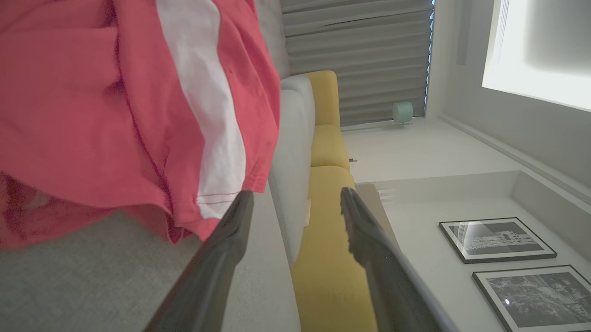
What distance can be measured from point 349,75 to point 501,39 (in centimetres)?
178.7

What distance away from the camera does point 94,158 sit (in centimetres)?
10.6

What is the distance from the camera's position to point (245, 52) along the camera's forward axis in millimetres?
179

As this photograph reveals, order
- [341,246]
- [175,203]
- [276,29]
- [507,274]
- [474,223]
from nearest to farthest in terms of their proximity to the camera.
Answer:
[175,203] → [341,246] → [507,274] → [474,223] → [276,29]

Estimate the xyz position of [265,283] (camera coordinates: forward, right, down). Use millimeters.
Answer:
(356, -47, 171)

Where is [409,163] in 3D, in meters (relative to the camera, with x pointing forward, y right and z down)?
(2.283, 1.164, -0.134)

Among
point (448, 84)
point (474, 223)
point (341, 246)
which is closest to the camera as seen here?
point (341, 246)

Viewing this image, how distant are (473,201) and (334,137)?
1.418 meters

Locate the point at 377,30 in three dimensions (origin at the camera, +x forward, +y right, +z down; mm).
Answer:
(3108, 1152, -2047)

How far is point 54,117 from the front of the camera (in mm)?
87

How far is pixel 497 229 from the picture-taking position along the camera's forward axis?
5.420ft

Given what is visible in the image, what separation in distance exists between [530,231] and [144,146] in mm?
2385

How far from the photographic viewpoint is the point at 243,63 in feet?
0.591

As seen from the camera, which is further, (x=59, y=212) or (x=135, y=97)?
(x=135, y=97)

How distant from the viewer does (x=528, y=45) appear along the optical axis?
78.66 inches

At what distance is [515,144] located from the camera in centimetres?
221.2

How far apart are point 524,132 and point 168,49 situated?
303.9 centimetres

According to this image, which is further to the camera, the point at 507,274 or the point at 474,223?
the point at 474,223

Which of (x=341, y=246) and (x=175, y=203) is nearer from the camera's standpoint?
(x=175, y=203)

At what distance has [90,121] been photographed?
0.347 feet

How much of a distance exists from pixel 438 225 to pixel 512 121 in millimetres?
1484

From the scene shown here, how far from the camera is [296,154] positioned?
3.070ft
